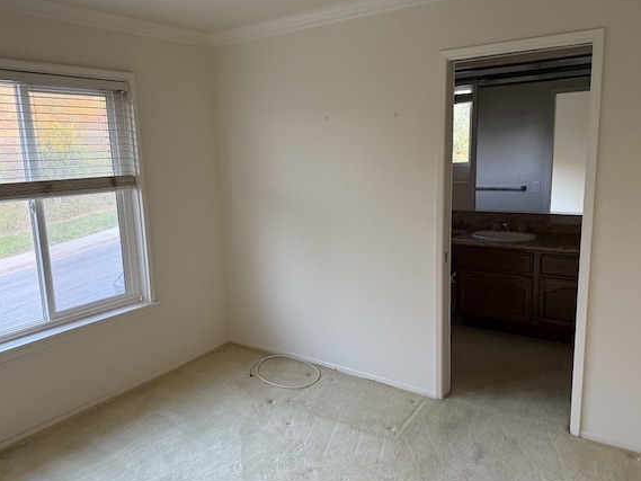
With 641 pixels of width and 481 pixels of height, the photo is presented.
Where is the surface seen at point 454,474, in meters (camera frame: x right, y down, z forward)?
(0.65, 1.14, 2.36)

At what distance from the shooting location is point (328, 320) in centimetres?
346

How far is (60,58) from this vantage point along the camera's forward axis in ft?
8.85

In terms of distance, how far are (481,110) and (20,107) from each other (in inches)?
141

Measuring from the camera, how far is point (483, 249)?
13.1 ft

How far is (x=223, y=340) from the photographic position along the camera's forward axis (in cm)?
399

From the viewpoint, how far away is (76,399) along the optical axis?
2.94 m

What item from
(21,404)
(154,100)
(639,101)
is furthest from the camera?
(154,100)

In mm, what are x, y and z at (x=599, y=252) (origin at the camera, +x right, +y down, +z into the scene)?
(1394, 61, 2439)

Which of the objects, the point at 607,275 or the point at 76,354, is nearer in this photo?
the point at 607,275

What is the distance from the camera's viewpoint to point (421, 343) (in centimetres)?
307

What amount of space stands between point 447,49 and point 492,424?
7.00ft

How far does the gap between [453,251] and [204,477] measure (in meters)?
2.74

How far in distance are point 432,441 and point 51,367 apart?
7.34 ft

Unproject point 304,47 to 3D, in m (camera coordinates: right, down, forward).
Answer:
(-0.11, -1.27, 3.14)

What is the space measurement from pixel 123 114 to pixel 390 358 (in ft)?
7.83

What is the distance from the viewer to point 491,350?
3.80m

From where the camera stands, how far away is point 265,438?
8.77 feet

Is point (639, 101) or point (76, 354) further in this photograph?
point (76, 354)

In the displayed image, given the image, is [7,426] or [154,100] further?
[154,100]

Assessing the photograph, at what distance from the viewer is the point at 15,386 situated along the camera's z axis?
2641mm

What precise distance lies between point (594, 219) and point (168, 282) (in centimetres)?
271

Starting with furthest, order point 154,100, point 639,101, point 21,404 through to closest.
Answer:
1. point 154,100
2. point 21,404
3. point 639,101
